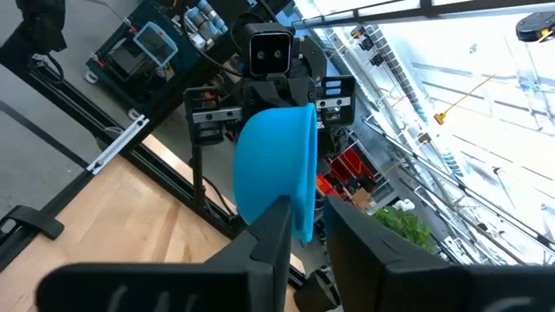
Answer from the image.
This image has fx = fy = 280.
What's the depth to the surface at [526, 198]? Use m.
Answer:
4.13 m.
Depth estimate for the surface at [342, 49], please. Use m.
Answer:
4.75 m.
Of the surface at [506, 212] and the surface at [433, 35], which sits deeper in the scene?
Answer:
The surface at [506, 212].
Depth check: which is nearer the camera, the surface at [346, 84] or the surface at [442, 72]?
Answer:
The surface at [346, 84].
